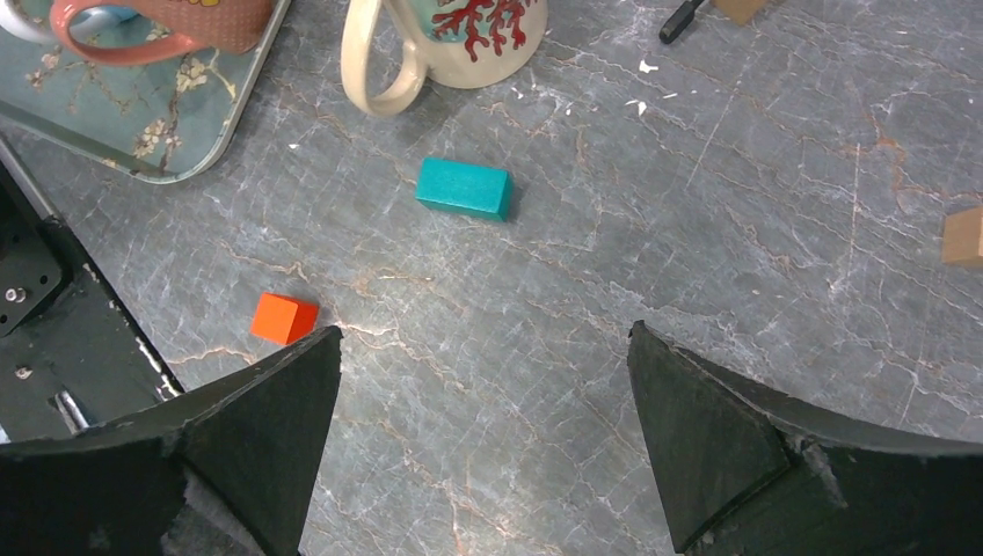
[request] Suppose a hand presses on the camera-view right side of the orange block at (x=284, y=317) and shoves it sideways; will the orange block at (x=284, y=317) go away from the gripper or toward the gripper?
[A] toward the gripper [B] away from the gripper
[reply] [B]
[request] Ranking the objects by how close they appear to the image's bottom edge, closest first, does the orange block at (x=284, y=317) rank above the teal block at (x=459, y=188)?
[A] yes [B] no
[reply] [A]
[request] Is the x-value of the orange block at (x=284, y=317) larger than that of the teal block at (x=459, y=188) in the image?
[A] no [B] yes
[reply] [A]
